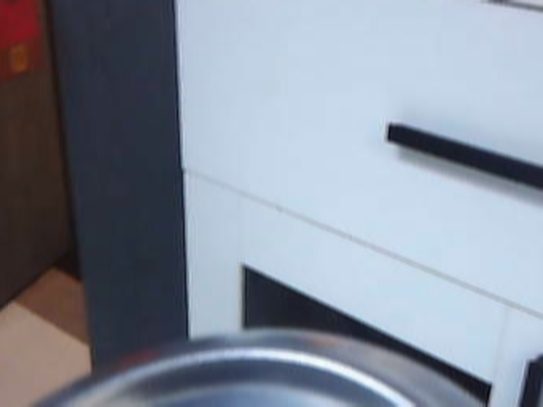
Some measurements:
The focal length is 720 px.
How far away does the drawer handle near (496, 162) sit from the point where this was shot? About 432 mm.
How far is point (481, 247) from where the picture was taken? About 462 mm from the camera.
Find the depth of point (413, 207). About 488 mm.
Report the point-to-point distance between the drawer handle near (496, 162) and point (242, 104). Estimated: 211 mm.
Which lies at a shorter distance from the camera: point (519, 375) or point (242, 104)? The nearer one is point (519, 375).
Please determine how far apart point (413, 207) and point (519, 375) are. Approximately 136 mm.
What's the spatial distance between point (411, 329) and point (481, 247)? Roughly 93 mm in a straight line.
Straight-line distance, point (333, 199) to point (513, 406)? That's roughly 194 mm.
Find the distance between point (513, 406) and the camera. Its depth is about 480 mm.
